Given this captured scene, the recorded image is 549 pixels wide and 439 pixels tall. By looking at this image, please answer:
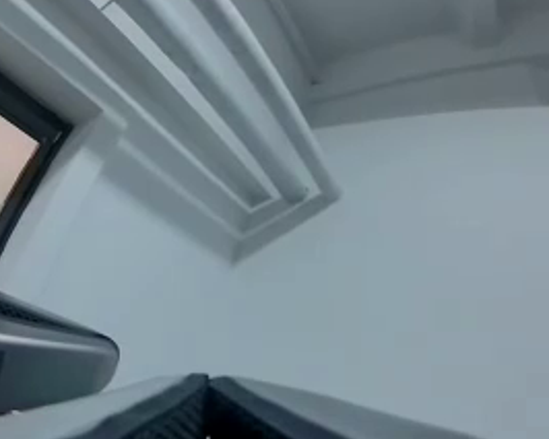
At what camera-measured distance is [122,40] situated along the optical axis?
992 millimetres

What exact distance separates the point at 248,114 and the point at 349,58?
5.226ft

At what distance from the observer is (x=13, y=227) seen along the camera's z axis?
91.9 cm

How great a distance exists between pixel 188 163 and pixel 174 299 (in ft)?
2.231

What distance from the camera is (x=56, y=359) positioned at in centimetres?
9.5

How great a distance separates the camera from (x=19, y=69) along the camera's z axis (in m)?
0.836

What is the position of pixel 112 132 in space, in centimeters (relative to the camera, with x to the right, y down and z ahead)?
(-61.6, -34.5, 107.7)

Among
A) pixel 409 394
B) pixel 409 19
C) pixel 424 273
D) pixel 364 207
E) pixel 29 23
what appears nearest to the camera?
pixel 29 23

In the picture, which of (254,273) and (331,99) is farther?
(331,99)

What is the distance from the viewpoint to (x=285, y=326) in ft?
4.833

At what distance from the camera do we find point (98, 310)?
1060 mm

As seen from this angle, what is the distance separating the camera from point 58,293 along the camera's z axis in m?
0.922

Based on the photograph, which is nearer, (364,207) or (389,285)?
(389,285)

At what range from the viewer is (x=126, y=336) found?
1.168m

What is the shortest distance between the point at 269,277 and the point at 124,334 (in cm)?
78.9

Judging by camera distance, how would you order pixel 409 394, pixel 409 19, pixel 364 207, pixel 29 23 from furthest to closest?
pixel 409 19
pixel 364 207
pixel 409 394
pixel 29 23

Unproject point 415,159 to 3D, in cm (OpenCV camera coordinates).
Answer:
(74.3, -30.7, 161.9)

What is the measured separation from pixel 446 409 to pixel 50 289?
150.9 centimetres

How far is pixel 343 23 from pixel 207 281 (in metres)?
2.097

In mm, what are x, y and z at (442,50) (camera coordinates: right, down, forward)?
(1240, -1181, 2042)

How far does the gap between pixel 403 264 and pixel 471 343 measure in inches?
16.90

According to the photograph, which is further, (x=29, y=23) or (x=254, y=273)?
(x=254, y=273)

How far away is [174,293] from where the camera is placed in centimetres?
141.2
